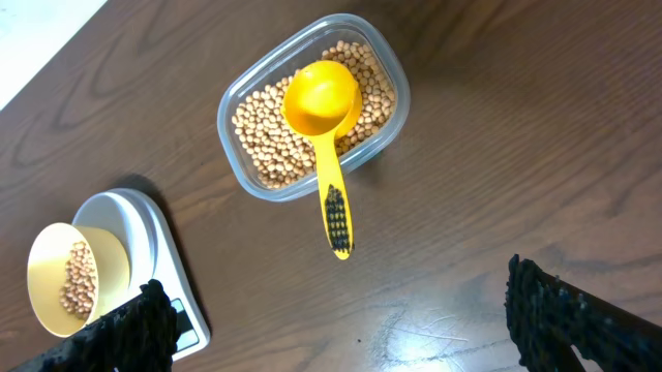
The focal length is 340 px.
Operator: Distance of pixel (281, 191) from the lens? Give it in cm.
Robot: 27.5 centimetres
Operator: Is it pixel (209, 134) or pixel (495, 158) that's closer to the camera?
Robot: Pixel (495, 158)
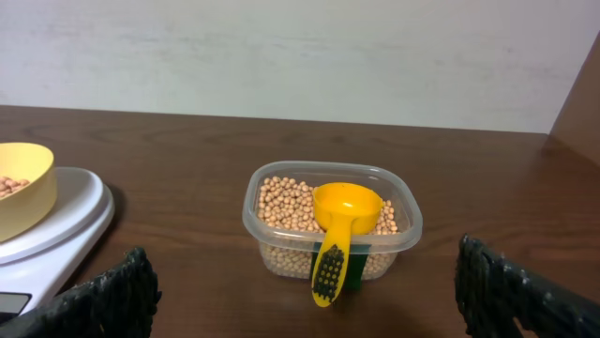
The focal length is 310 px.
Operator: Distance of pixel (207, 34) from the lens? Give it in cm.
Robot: 52.5 centimetres
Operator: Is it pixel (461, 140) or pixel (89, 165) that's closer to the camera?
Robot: Pixel (89, 165)
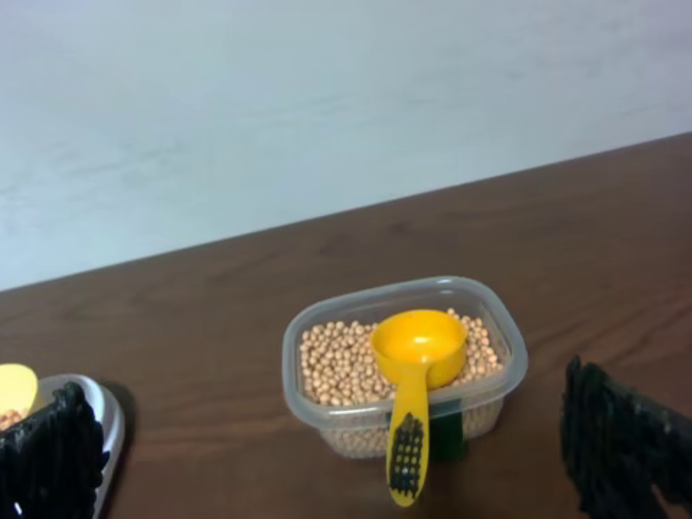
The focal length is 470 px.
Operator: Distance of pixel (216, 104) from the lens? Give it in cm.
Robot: 55.3 centimetres
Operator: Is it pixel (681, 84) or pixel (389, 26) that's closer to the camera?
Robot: Pixel (389, 26)
